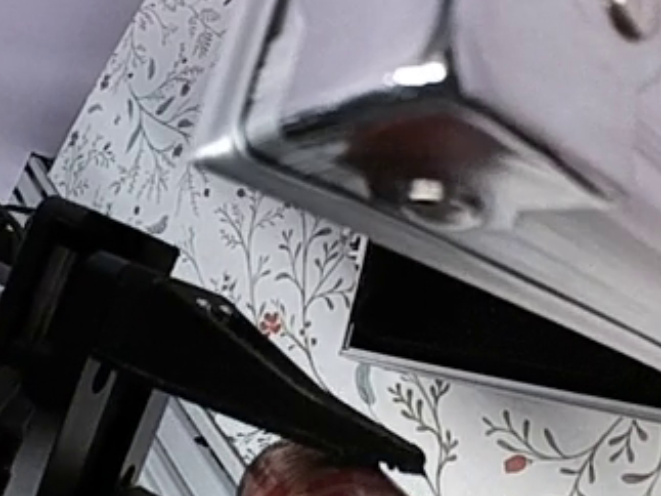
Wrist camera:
| Euclidean distance the surface at column 563, row 269 to the surface at column 502, row 380 (cm) | 20.1 |
| the surface at column 93, row 175 z-depth (cm) | 59.2 |
| the surface at column 80, row 281 camera distance (cm) | 14.4 |
| the surface at column 1, row 136 distance to camera (cm) | 68.4 |
